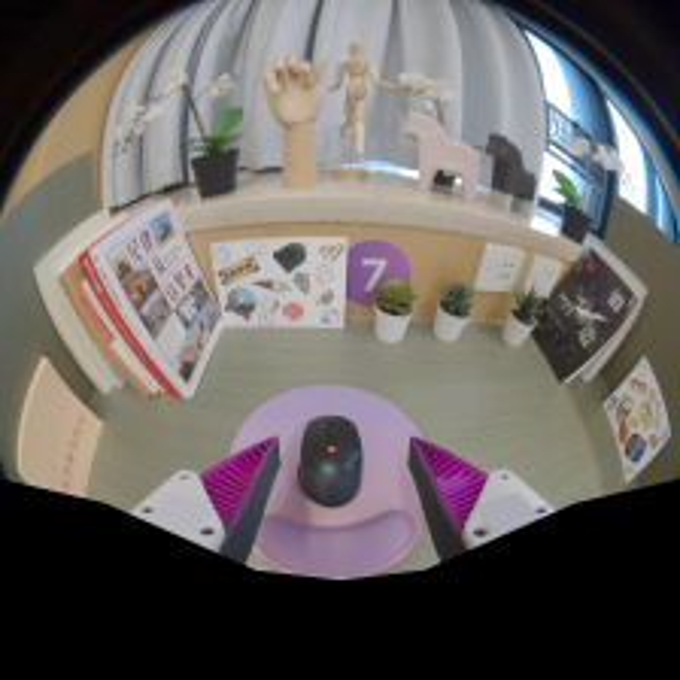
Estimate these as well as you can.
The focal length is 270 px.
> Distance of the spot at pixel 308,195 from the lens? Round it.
33 centimetres.
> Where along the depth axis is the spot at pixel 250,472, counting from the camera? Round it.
11 centimetres.
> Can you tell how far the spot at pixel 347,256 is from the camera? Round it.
39 centimetres.
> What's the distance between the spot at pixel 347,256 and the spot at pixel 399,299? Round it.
10 centimetres.
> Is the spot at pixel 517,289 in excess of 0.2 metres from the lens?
Yes.
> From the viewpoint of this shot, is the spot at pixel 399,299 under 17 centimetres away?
No.
